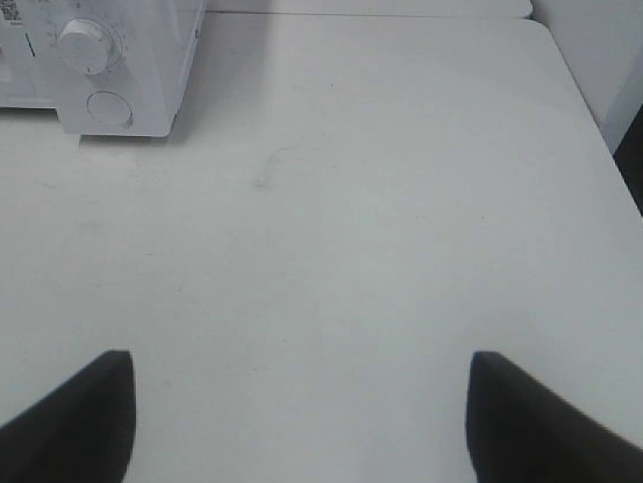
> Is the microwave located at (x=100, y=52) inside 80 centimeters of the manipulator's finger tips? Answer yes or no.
Yes
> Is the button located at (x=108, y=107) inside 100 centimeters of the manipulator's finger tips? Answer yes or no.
Yes
